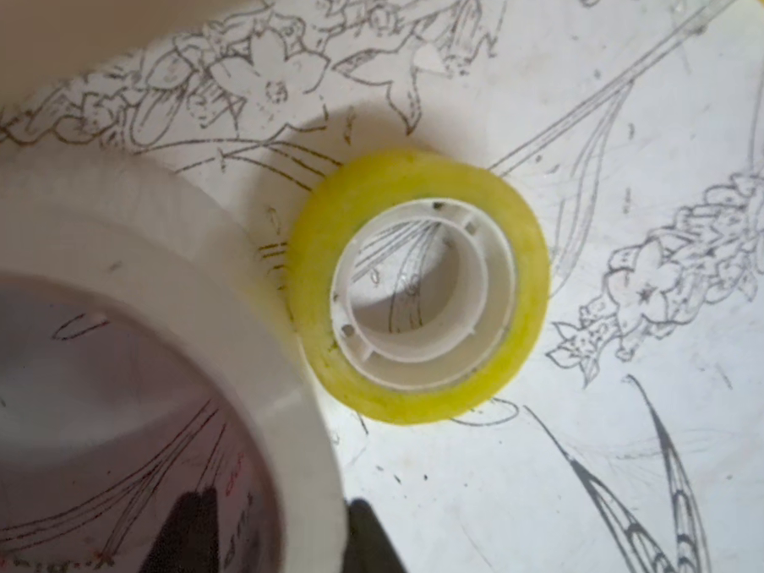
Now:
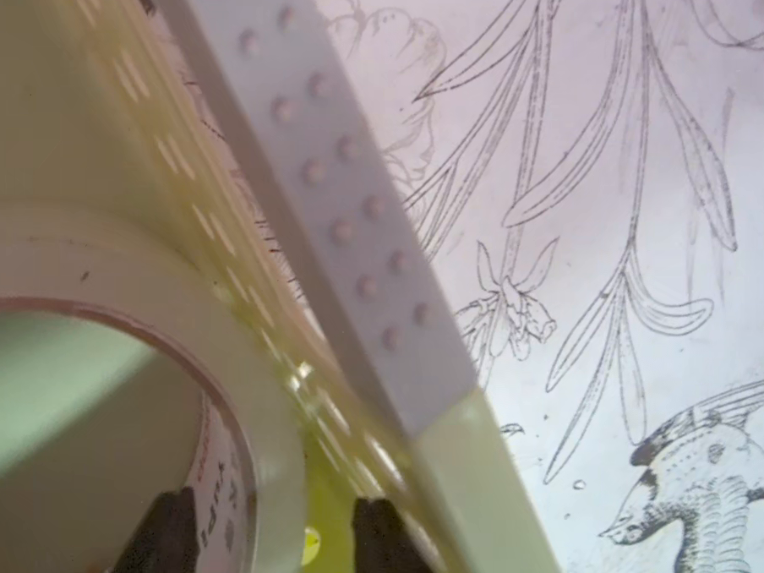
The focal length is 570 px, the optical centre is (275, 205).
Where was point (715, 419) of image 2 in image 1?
out of view
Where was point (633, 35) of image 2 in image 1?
out of view
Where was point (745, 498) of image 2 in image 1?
out of view
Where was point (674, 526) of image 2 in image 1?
out of view
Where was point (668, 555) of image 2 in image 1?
out of view
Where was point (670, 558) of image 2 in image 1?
out of view
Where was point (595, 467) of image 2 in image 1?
out of view
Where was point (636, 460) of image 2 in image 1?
out of view
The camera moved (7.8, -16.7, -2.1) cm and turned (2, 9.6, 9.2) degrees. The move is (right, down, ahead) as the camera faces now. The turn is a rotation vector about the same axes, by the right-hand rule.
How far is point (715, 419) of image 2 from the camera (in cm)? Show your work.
In image 1: out of view, so can't triangulate
Depth by eye ≈ 20.2 cm
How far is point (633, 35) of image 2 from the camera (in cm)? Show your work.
In image 1: out of view, so can't triangulate
Depth by eye ≈ 16.7 cm
